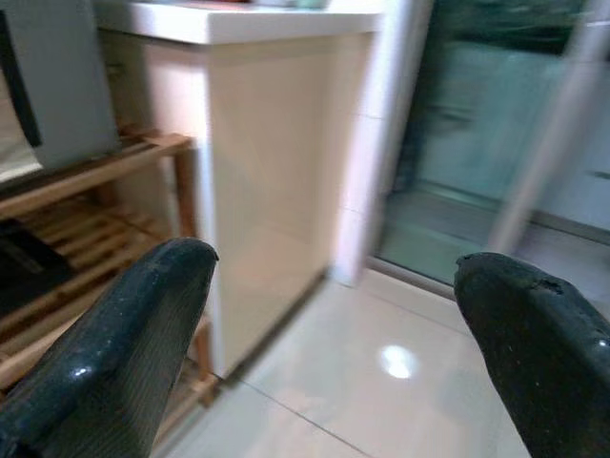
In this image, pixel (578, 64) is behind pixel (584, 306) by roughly 29 in.
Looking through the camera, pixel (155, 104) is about 22 in away.
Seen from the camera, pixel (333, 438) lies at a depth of 31 in.
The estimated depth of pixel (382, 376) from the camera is 35 in.
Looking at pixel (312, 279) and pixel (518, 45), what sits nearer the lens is pixel (518, 45).
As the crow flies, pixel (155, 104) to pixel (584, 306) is 23 in.
